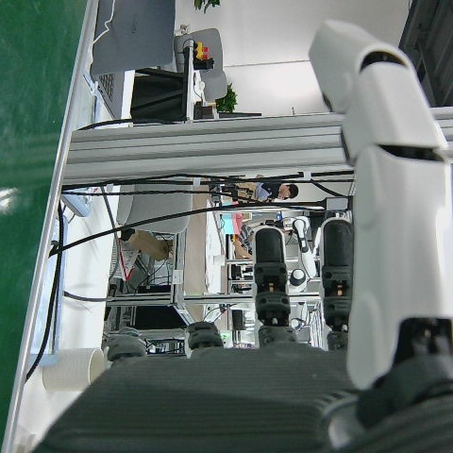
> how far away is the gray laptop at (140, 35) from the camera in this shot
Roughly 1162 mm
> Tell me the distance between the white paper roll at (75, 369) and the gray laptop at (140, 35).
Roughly 850 mm
